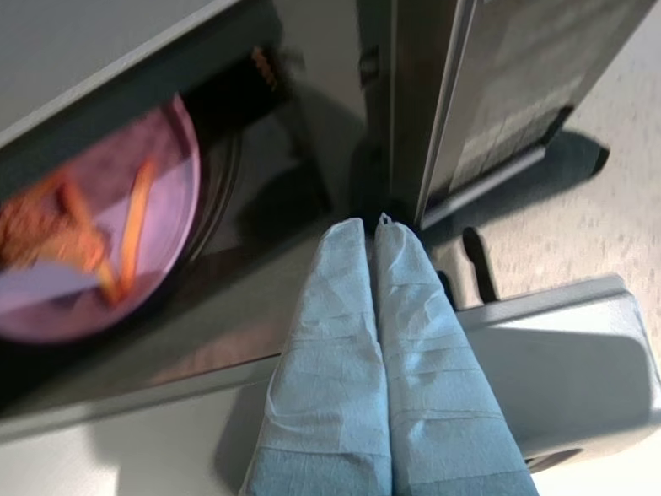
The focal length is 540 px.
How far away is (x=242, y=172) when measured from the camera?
37.2 cm

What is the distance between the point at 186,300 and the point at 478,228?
215 millimetres

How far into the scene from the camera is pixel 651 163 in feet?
1.265

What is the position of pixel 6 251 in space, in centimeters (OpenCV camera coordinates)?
(-21.7, 0.3, 35.7)

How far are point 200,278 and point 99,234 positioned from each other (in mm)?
74

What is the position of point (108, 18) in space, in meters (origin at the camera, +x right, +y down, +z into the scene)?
(-0.047, -0.049, 0.116)

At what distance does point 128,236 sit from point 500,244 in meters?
0.254

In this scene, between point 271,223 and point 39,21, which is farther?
point 271,223

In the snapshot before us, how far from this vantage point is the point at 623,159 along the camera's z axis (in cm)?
38.8

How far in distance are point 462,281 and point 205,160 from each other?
0.197 m

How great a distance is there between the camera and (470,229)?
0.388 m

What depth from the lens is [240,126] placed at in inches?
14.82

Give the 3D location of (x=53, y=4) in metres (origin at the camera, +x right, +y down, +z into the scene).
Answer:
(-0.060, -0.052, 0.118)

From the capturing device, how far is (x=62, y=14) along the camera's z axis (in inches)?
4.60

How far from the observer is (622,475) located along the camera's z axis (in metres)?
0.363

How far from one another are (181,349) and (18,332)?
0.109 meters

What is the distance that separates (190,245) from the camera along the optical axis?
376mm

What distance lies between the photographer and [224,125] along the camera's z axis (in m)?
0.377
